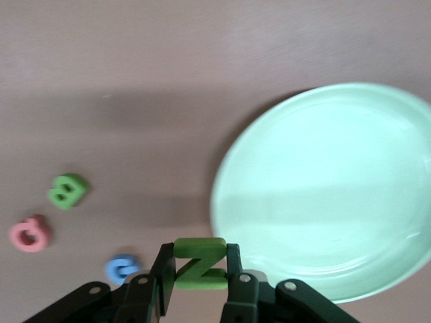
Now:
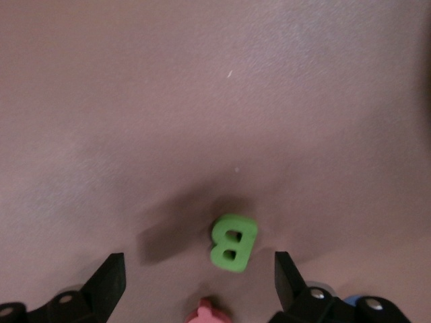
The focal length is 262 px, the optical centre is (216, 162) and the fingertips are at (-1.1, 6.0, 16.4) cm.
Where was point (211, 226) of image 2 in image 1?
[57, 176]
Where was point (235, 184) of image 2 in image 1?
[83, 160]
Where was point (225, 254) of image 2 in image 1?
[55, 195]
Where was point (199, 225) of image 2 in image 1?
[52, 171]
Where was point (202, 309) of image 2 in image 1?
[32, 219]
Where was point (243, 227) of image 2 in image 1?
[73, 186]
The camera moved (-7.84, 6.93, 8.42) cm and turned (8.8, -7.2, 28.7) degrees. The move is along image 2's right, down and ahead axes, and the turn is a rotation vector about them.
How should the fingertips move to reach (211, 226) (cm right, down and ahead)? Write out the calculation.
In image 1: (57, 176)
Lens distortion: small
Without the rotation = (57, 176) rotated by (-8.8, 7.2, -28.7) degrees = (127, 279)
Parallax in x = 127 - 211 = -84 px
Pixels from centre = 127 - 216 = -89 px
Depth = (focal length * move right - pixels from centre * move ahead) / parallax = (262 * (-7.84) - (-89) * 8.42) / (-84) = (-2054.08 - (-749.38)) / (-84) = -1304.7 / (-84) = 15.5 cm
Right of the camera = (x - centre x) * depth / focal length = (211 - 216) * 15.5 / 262 = -0.3 cm
Down from the camera = (y - centre y) * depth / focal length = (226 - 162) * 15.5 / 262 = 3.8 cm
Offset = (right, down, depth) - fingertips = (-0.3, 3.8, 15.5) - (-1.1, 6.0, 16.4) = (0.8, -2.2, -0.9) cm
Would closing now pinch that exact spot? no
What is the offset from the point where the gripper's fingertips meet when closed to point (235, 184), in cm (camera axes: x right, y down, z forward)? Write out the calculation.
In image 1: (83, 160)
Lens distortion: small
Without the rotation = (83, 160) rotated by (-8.8, 7.2, -28.7) degrees = (142, 253)
Parallax in x = 142 - 235 = -93 px
Pixels from centre = 142 - 216 = -74 px
Depth = (focal length * move right - pixels from centre * move ahead) / parallax = (262 * (-7.84) - (-74) * 8.42) / (-93) = (-2054.08 - (-623.08)) / (-93) = -1431 / (-93) = 15.4 cm
Right of the camera = (x - centre x) * depth / focal length = (235 - 216) * 15.4 / 262 = 1.1 cm
Down from the camera = (y - centre y) * depth / focal length = (184 - 162) * 15.4 / 262 = 1.3 cm
Offset = (right, down, depth) - fingertips = (1.1, 1.3, 15.4) - (-1.1, 6.0, 16.4) = (2.2, -4.7, -1.0) cm
Would closing now pinch that exact spot? no
